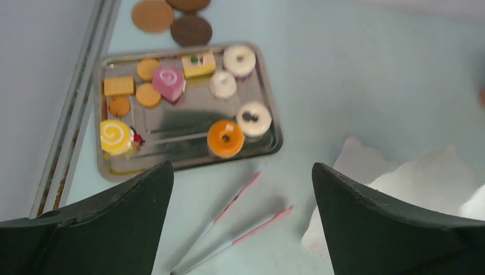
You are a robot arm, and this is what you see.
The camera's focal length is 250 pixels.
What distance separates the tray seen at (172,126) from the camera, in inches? 19.0 inches.
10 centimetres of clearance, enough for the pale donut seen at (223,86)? Yep.
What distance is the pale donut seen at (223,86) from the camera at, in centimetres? 50.9 centimetres.
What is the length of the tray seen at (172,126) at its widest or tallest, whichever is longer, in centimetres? 35.5 centimetres.
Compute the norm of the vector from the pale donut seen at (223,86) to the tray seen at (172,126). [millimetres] 132 millimetres.
